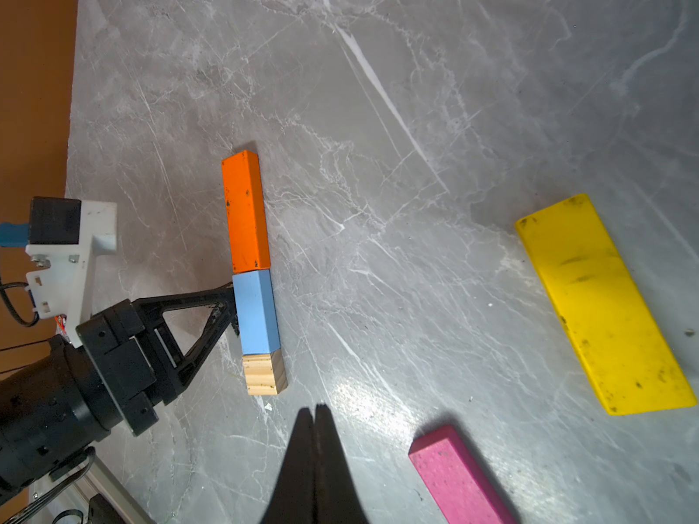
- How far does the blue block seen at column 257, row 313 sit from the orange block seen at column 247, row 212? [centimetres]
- Around 7.4 cm, point to point.
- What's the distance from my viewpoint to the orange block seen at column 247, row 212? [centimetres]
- About 22.2 cm from the camera.
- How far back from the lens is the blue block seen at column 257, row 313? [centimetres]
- The blue block seen at column 257, row 313 sits about 22.1 cm away.
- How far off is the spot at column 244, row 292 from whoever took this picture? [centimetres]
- About 22.5 cm from the camera.
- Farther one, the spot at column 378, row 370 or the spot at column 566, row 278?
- The spot at column 378, row 370 is farther.
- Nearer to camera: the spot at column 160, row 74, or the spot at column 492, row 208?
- The spot at column 492, row 208, by the look of it.
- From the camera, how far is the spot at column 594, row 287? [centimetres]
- Looks like 14.6 cm.
